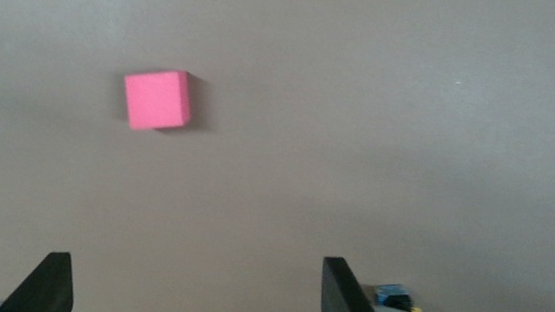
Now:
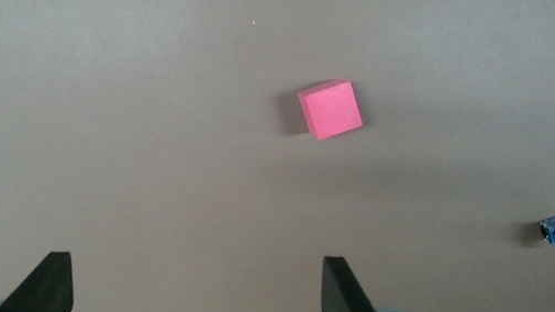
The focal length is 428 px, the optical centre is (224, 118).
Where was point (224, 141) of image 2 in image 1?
[51, 109]
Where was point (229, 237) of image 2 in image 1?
[36, 217]
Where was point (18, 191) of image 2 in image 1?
out of view
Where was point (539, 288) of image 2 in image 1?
out of view
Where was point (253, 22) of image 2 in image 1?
out of view
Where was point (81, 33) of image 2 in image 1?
out of view
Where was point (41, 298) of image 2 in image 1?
on the gripper
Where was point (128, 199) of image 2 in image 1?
out of view
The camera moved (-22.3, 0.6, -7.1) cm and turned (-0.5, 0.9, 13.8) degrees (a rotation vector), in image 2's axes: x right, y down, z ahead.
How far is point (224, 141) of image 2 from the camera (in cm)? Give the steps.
Same point in image 1: (51, 109)
Lens distortion: small
Without the rotation = (51, 109) rotated by (0.5, -0.9, -13.8) degrees = (46, 148)
Disparity in x = 46 − 224 = -178 px
Pixels from centre = 46 − 224 = -178 px
Depth = (focal length × move right − pixels from centre × move ahead) ÷ disparity = (428 × (-22.3) − (-178) × (-7.1)) ÷ (-178) = (-9544.4 − 1263.8) ÷ (-178) = -10808.2 ÷ (-178) = 60.7 cm
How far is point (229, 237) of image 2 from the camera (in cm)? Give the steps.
Same point in image 1: (36, 217)
Lens distortion: small
Without the rotation = (36, 217) rotated by (0.5, -0.9, -13.8) degrees = (57, 257)
Disparity in x = 57 − 229 = -172 px
Pixels from centre = 57 − 224 = -167 px
Depth = (focal length × move right − pixels from centre × move ahead) ÷ disparity = (428 × (-22.3) − (-167) × (-7.1)) ÷ (-172) = (-9544.4 − 1185.7) ÷ (-172) = -10730.1 ÷ (-172) = 62.4 cm
